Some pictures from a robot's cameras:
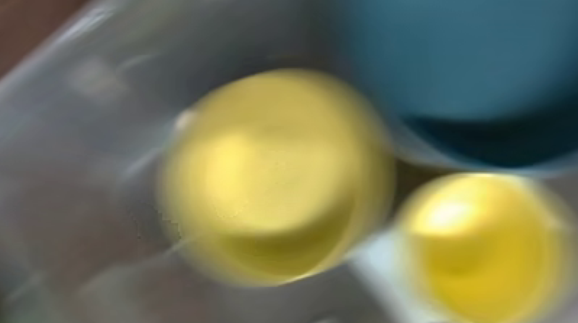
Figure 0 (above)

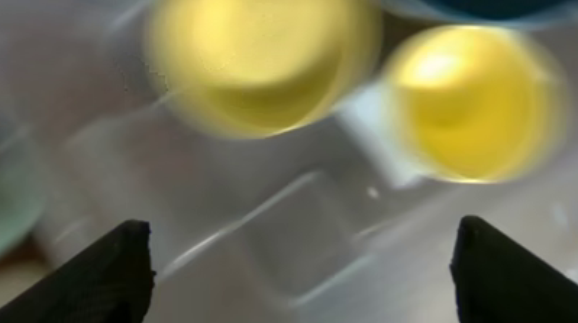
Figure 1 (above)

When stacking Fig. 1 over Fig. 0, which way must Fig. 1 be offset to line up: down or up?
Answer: Down.
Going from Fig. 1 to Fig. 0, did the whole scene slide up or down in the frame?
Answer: Down.
